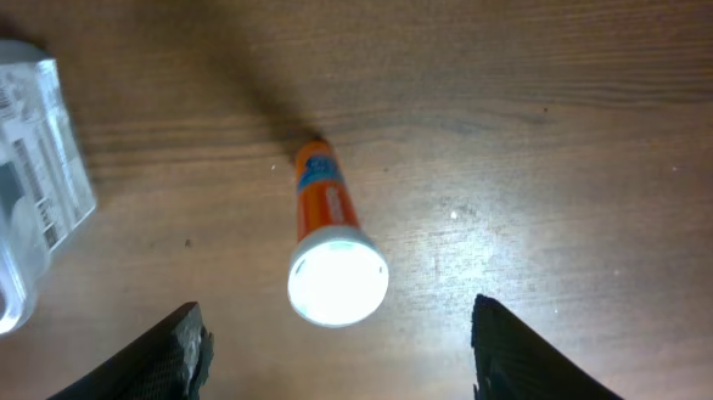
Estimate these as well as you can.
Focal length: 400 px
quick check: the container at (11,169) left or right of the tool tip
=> left
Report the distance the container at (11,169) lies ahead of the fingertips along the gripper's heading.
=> approx. 86 mm
